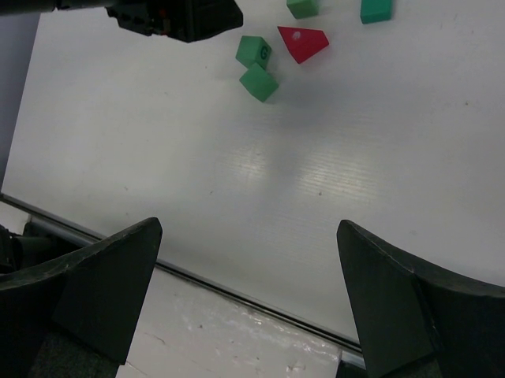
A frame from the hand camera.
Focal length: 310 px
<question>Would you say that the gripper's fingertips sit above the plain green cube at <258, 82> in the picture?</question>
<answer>No.</answer>
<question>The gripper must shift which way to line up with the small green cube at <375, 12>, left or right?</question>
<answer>Right.</answer>
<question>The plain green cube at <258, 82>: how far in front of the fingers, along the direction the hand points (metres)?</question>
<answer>About 0.243 m.</answer>
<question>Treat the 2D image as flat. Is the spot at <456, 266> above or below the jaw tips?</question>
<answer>Below.</answer>
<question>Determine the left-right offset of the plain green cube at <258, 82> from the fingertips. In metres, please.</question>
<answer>0.003 m right.</answer>
